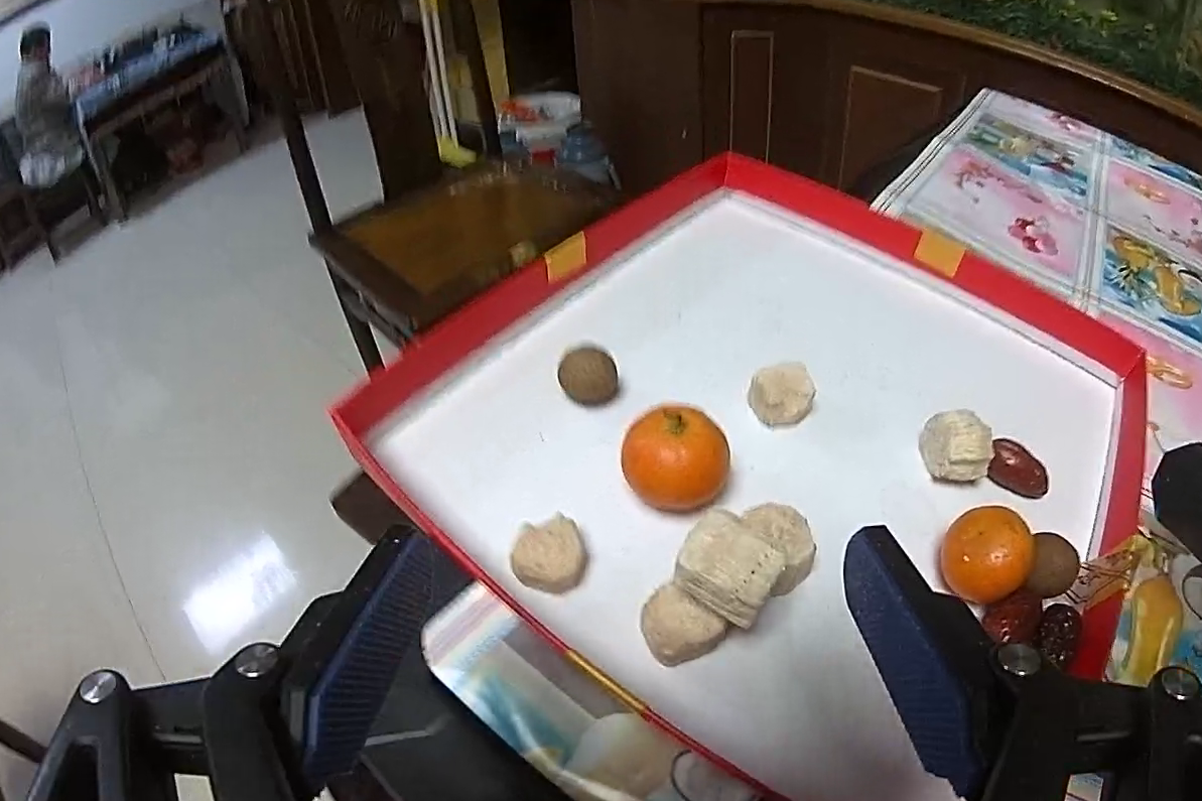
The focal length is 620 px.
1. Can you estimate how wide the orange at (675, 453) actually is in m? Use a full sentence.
Width-wise, the orange at (675, 453) comes in at 0.035 meters.
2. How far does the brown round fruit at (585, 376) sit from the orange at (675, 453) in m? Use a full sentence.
The vector from the orange at (675, 453) to the brown round fruit at (585, 376) has a length of 0.055 meters.
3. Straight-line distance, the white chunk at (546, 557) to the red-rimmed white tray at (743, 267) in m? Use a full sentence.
The red-rimmed white tray at (743, 267) lies at a distance from the white chunk at (546, 557) of about 0.183 meters.
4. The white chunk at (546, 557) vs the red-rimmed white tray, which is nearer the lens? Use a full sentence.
Looking at the white chunk at (546, 557) and the red-rimmed white tray, what sits nearer the lens is the white chunk.
